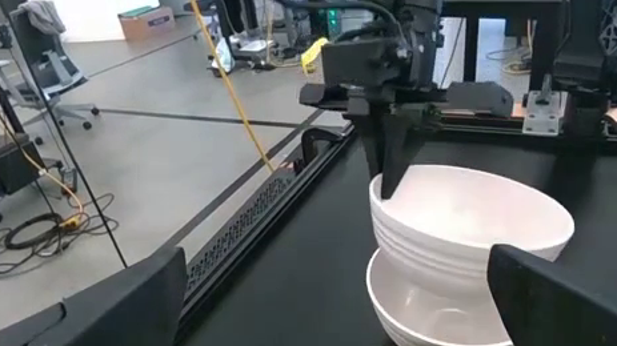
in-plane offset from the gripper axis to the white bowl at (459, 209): Right 14cm and down 9cm.
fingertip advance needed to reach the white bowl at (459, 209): 27cm.
